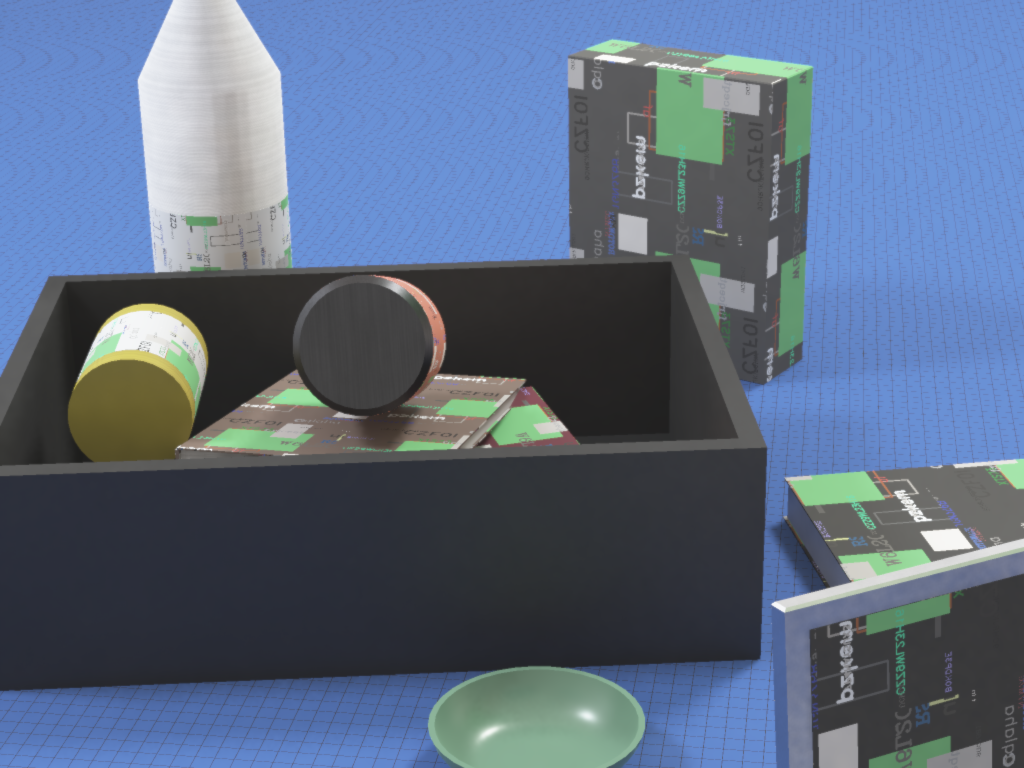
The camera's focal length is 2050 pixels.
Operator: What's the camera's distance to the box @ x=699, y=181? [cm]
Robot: Roughly 138 cm
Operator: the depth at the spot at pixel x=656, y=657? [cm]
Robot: Roughly 106 cm
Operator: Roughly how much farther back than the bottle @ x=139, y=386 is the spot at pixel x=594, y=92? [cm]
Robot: Roughly 33 cm
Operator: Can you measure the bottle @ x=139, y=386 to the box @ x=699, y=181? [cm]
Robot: Roughly 46 cm
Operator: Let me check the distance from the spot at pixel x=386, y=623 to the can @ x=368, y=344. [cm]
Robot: Roughly 15 cm
